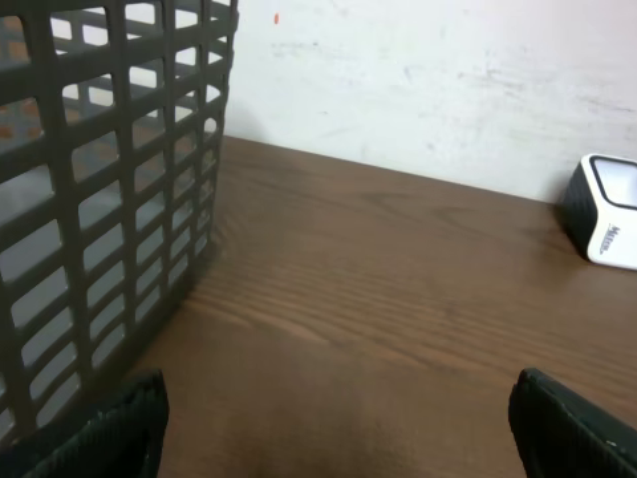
| lateral correction for the grey basket @ column 4, row 351 | left |
| gripper approach distance the grey basket @ column 4, row 351 | 4.9 cm |
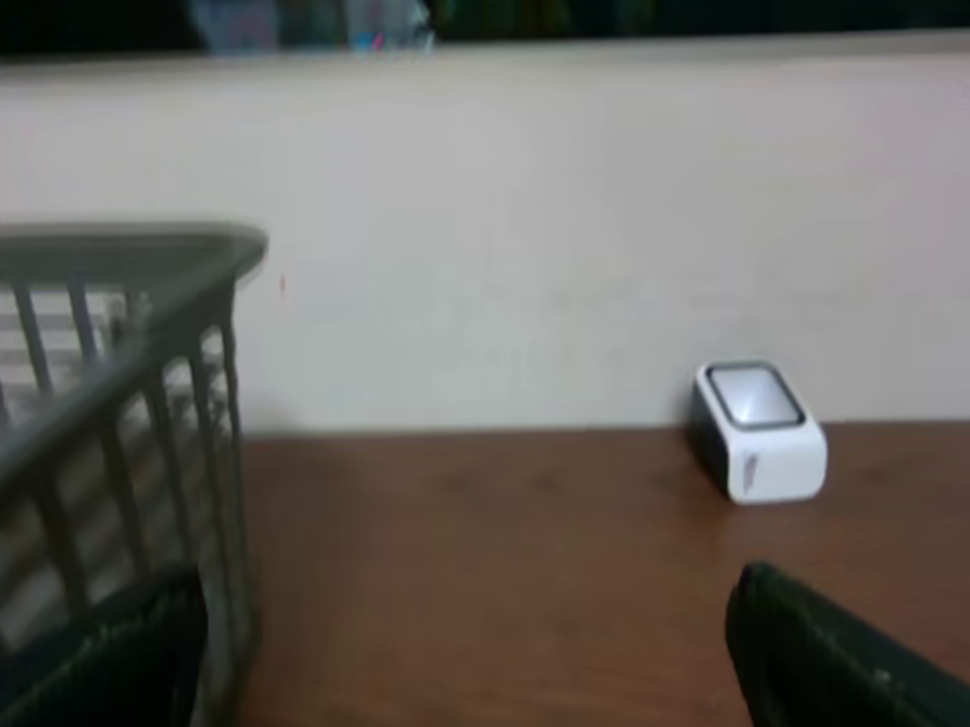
| lateral correction for the grey basket @ column 27, row 417 | left |
| gripper approach distance the grey basket @ column 27, row 417 | 8.1 cm |
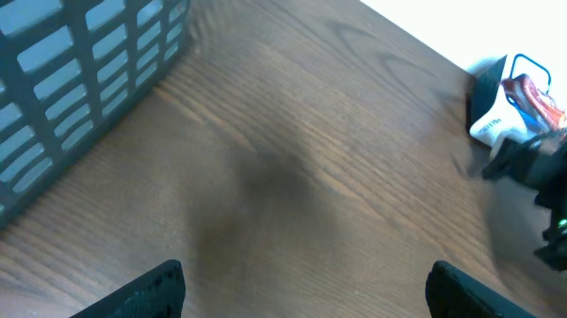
| lateral correction for the grey basket @ column 89, row 50 | left |
| gripper approach distance the grey basket @ column 89, row 50 | 10.1 cm |
